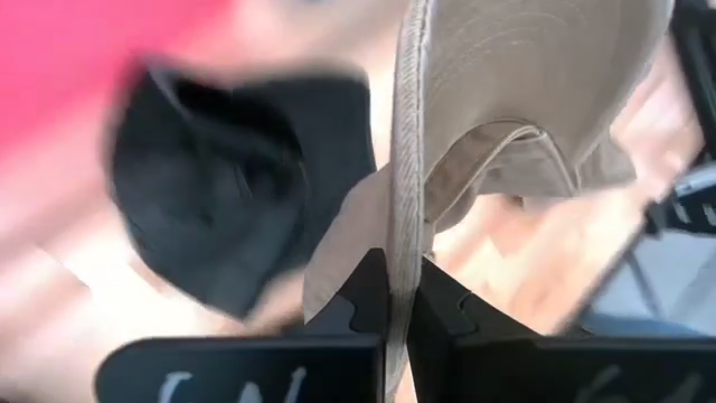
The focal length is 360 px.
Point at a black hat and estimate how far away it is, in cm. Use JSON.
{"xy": [242, 160], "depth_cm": 29.0}
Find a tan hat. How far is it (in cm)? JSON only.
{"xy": [520, 71], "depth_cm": 14.2}
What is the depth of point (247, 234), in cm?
30.1
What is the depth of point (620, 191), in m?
0.532
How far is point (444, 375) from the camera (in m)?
0.064
